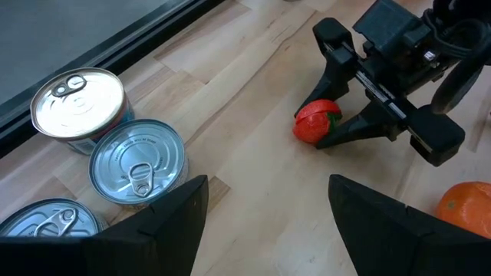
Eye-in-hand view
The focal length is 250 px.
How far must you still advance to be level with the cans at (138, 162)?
0.108 m

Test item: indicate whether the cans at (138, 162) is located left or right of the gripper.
left

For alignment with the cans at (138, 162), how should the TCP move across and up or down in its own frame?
left 0.110 m / down 0.041 m

